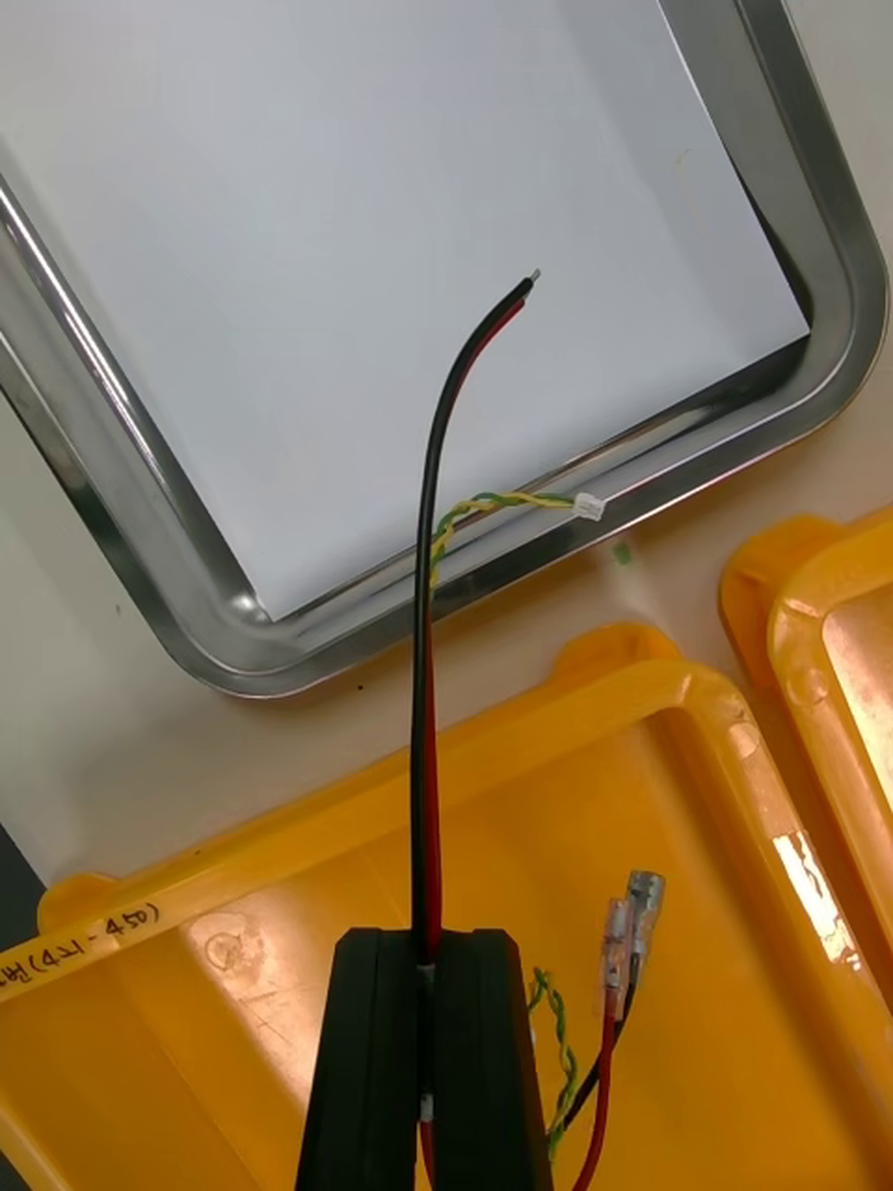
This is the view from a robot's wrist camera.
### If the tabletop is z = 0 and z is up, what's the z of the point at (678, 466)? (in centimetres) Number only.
3.2

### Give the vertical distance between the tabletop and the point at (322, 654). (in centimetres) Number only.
3.3

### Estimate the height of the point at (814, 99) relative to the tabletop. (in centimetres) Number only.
3.5

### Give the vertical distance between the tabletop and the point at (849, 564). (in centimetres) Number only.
6.8

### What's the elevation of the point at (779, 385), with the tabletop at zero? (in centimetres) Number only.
1.8

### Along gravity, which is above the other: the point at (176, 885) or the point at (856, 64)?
point at (176, 885)

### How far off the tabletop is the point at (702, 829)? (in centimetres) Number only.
0.0

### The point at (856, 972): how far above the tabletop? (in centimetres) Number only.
6.6

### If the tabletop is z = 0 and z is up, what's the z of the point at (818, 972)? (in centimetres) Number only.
6.5

